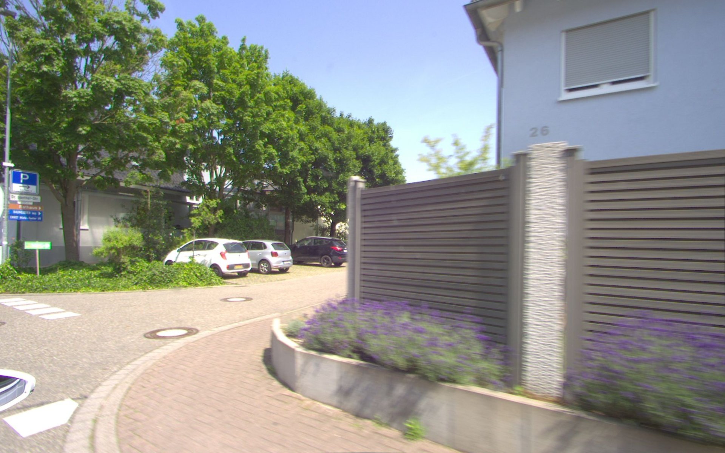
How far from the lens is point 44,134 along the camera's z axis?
452 inches

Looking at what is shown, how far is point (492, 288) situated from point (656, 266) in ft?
3.73

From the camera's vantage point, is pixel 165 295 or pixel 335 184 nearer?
pixel 165 295

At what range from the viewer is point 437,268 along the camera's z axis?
362 cm

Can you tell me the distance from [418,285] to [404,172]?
28191 mm

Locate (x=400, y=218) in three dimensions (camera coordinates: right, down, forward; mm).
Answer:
(404, -152, 3965)

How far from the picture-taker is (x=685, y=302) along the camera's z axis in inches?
95.4

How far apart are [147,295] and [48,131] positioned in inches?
259

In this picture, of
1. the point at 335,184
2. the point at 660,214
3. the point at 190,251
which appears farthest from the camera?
the point at 335,184

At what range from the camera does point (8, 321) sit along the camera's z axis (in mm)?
6390

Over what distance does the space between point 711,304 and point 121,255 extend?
13386 millimetres

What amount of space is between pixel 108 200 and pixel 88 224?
1641mm

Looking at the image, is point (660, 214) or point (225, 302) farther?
point (225, 302)

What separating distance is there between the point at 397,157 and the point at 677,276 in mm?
28448

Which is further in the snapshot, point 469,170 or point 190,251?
point 190,251

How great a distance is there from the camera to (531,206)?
298cm

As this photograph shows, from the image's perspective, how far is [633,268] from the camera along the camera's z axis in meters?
2.59

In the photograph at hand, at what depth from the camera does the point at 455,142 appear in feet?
14.2

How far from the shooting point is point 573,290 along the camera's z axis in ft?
9.02

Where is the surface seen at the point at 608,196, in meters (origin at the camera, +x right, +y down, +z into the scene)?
(1.78, -0.26, 2.69)

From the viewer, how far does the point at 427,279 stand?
144 inches

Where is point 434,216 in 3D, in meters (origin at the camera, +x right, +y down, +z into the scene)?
(0.70, -0.16, 3.63)

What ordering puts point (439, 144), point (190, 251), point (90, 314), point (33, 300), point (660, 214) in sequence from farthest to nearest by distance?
point (190, 251) > point (33, 300) > point (90, 314) > point (439, 144) > point (660, 214)
